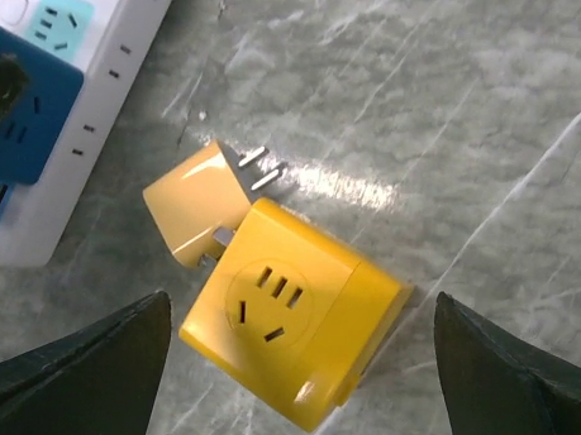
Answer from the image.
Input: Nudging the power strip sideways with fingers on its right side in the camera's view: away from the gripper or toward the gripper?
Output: away from the gripper
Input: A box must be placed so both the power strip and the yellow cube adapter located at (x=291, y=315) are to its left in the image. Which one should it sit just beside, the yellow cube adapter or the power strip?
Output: the yellow cube adapter
